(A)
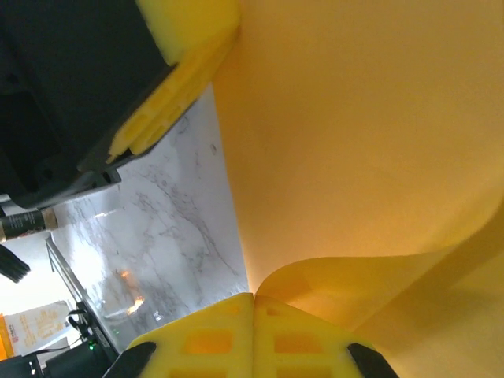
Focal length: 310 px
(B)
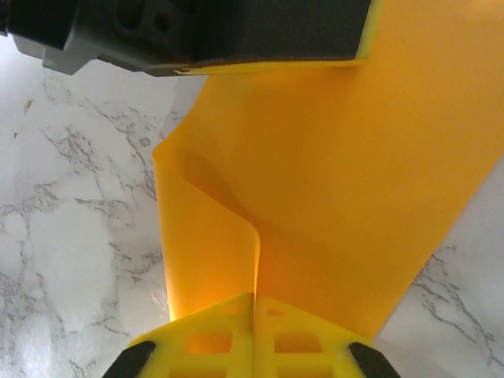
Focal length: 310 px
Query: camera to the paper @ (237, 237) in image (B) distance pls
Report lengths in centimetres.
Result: 10.8 cm.
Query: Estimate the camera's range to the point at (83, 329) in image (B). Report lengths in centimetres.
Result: 12.3 cm.
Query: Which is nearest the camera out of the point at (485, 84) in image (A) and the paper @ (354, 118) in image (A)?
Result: The point at (485, 84) in image (A).
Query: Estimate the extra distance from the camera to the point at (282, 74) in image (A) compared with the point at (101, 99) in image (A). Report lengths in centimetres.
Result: 2.7 cm.
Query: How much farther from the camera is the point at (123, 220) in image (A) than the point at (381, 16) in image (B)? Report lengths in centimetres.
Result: 15.1 cm.
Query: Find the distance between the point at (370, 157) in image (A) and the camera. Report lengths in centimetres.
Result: 8.8 cm.
